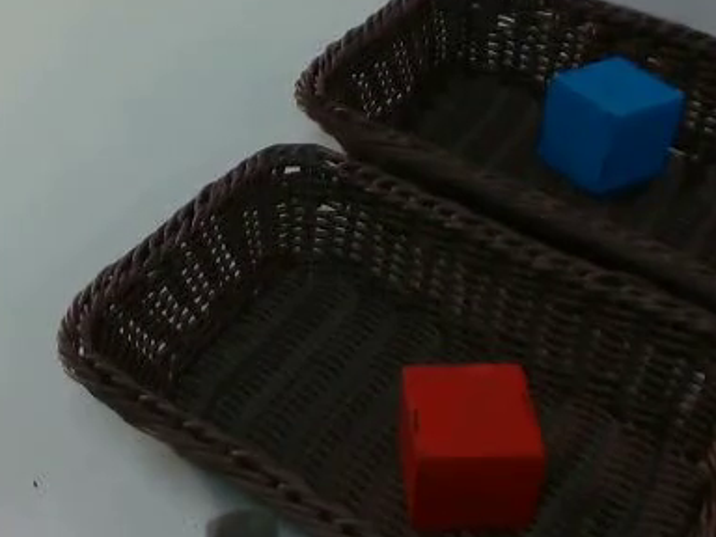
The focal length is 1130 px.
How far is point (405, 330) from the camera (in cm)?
56.1
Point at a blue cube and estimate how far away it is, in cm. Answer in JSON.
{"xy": [612, 116], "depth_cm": 58.6}
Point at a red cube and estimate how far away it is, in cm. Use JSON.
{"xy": [470, 439], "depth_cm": 44.8}
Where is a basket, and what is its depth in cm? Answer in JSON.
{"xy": [252, 336], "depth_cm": 55.8}
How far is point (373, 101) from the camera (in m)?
0.657
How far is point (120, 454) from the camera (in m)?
0.527
